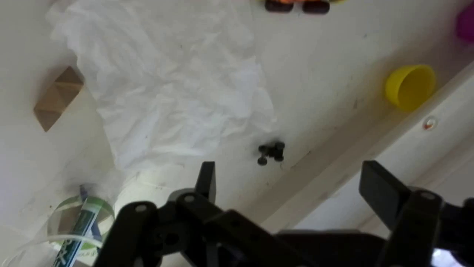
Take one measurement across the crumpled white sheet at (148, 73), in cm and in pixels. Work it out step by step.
Real span ≈ 18.6 cm
Opposite edges: (87, 88), (255, 48)
Apparent span = √((255 − 87)² + (88 − 48)²) = 173 px
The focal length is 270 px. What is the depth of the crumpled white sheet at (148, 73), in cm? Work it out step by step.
Depth = focal length × real span / apparent span = 270 × 18.6 / 173 = 29.0 cm
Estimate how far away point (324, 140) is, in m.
0.400
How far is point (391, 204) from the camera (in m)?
0.129
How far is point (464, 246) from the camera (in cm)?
11.2
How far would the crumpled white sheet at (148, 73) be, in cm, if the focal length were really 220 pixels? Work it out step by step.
Depth = focal length × real span / apparent span = 220 × 18.6 / 173 = 23.7 cm
